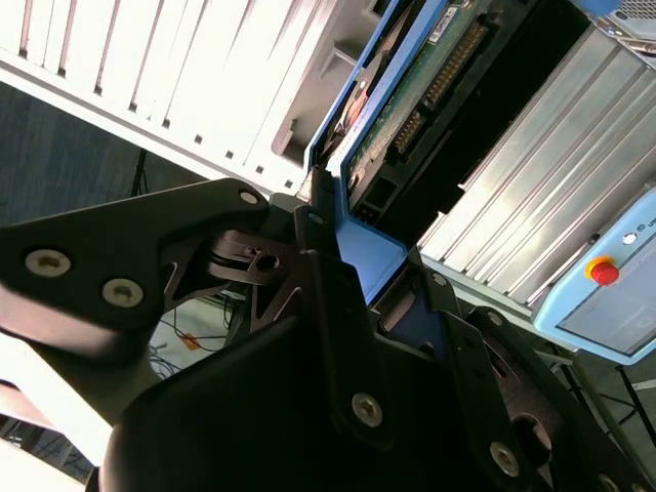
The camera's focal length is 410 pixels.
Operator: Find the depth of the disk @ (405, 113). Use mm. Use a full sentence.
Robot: The distance from the camera to the disk @ (405, 113) is 124 millimetres.
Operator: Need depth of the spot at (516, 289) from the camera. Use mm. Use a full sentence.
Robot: The spot at (516, 289) appears at a camera distance of 591 millimetres.
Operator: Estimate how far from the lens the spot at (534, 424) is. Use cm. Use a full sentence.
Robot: The camera sees the spot at (534, 424) at a depth of 10.0 centimetres.
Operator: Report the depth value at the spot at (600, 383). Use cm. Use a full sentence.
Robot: The distance between the lens and the spot at (600, 383) is 186.5 centimetres.
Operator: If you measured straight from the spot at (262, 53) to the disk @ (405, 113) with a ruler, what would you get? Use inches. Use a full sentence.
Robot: Taking depth into account, the spot at (262, 53) and the disk @ (405, 113) are 14.2 inches apart.
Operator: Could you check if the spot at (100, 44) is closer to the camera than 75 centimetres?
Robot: yep
